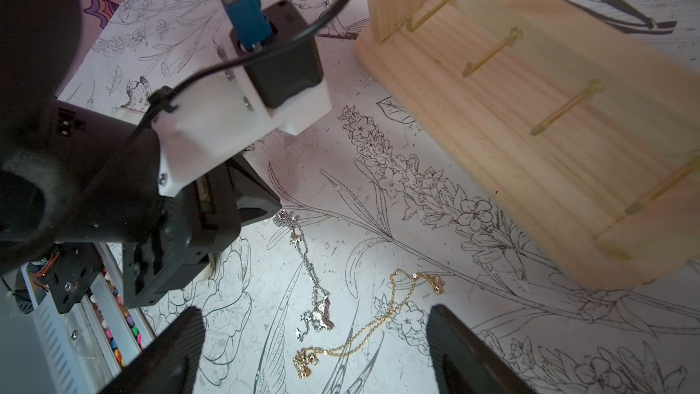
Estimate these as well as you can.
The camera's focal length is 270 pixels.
To set a sponge in the same half of the image as the jewelry display stand at pixel [601, 127], should the robot put it in the right or left half?
Answer: right
If the gold hook at pixel [516, 33] slid straight toward the gripper, which way would it move across this image, left or right?
Answer: left
To get the gold hook at pixel [516, 33] centred in the shot as soon as possible, should the camera turn right or left?
Answer: right
